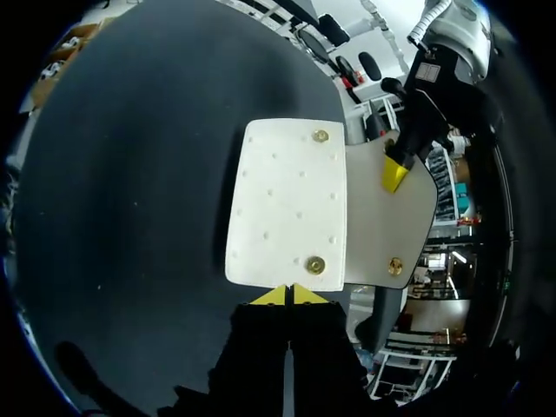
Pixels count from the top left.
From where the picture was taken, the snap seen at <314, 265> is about 172 millimetres away.
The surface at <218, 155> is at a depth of 220 millimetres.
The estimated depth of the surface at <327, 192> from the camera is 186 millimetres.
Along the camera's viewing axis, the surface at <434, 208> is 139 millimetres out.
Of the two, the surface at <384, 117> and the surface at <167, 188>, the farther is the surface at <384, 117>.
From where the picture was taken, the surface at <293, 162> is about 196 millimetres away.
